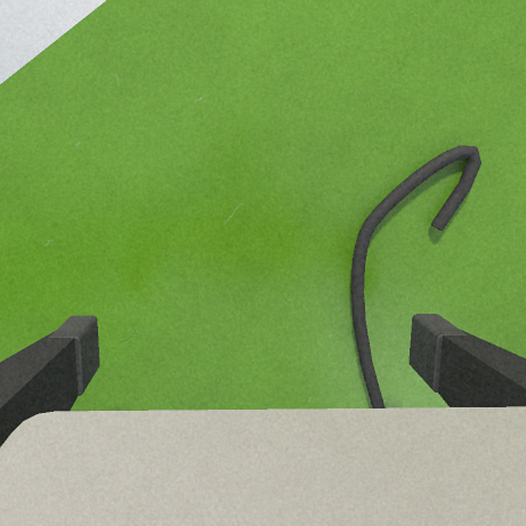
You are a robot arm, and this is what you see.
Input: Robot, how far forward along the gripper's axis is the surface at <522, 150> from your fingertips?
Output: ~3.4 cm
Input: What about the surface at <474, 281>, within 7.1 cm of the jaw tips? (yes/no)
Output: no
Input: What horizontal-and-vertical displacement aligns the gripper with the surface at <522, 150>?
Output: 10.3 cm right, 6.2 cm up
